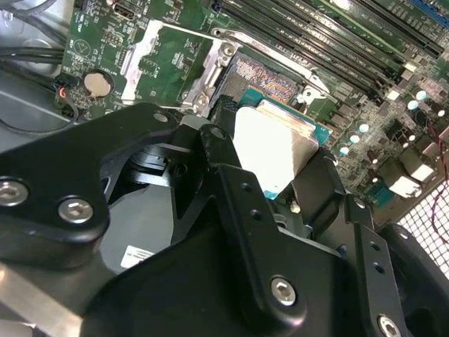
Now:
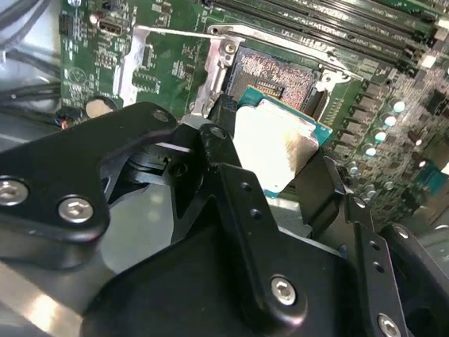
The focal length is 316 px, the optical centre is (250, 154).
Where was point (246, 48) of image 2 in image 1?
[242, 54]
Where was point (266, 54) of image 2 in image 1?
[259, 62]
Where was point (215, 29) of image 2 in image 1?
[218, 31]
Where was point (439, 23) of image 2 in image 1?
[406, 66]
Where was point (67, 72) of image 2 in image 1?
[72, 42]
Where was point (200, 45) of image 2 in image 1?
[202, 42]
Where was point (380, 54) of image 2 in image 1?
[355, 81]
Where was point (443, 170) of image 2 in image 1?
[390, 188]
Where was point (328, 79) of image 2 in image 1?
[308, 94]
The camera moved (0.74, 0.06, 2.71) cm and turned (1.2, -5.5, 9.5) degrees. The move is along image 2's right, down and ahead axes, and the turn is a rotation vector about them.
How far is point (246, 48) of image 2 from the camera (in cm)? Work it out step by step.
Same point in image 1: (242, 54)
Lens distortion: small
Without the rotation = (242, 54) rotated by (-1.2, 5.5, -9.5) degrees = (256, 61)
Parallax in y = 61 - 48 = 13 px
Pixels from centre = 61 - 154 = -93 px
Depth = (focal length · move down - pixels from centre · move ahead) / parallax = (316 · 0.06 - (-93) · 2.71) / 13 = (18.96 - (-252.03)) / 13 = 270.99 / 13 = 20.8 cm
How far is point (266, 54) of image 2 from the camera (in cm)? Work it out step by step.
Same point in image 1: (259, 62)
Lens distortion: small
Without the rotation = (259, 62) rotated by (-1.2, 5.5, -9.5) degrees = (274, 66)
Parallax in y = 66 - 54 = 12 px
Pixels from centre = 66 - 154 = -88 px
Depth = (focal length · move down - pixels from centre · move ahead) / parallax = (316 · 0.06 - (-88) · 2.71) / 12 = (18.96 - (-238.48)) / 12 = 257.44 / 12 = 21.5 cm
